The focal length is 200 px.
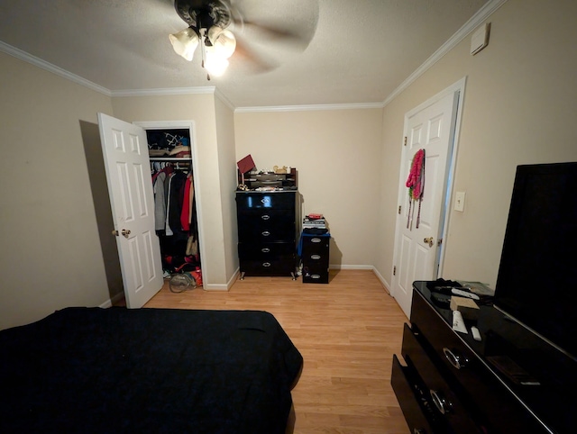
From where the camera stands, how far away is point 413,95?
2023mm

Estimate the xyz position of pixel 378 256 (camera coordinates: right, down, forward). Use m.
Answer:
(1.31, 0.57, 2.97)

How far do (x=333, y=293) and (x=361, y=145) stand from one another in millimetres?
2071

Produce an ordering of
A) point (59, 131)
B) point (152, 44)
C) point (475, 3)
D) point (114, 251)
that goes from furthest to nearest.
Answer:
point (114, 251)
point (59, 131)
point (152, 44)
point (475, 3)

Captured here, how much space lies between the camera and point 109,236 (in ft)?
7.66

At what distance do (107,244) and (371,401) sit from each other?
114 inches

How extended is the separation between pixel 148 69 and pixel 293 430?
117 inches

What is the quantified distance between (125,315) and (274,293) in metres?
1.53

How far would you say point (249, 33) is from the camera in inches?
54.6

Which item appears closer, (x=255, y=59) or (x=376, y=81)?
(x=255, y=59)

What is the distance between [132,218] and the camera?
7.14 ft

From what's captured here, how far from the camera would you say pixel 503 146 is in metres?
1.09

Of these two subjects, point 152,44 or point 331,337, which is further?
point 331,337

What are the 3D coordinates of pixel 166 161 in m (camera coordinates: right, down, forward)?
(-1.66, -0.75, 2.77)

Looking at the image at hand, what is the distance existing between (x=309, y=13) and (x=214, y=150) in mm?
1599

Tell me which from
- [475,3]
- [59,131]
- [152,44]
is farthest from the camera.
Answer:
[59,131]

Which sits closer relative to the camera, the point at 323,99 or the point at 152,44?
the point at 152,44

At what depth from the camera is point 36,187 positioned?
167 cm

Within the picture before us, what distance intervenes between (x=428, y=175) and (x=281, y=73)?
162cm

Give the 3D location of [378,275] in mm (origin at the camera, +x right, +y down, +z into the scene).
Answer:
(1288, 848, 2932)

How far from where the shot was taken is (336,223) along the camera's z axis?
3.13 metres

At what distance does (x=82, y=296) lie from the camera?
202 centimetres

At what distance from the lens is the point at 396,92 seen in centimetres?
236
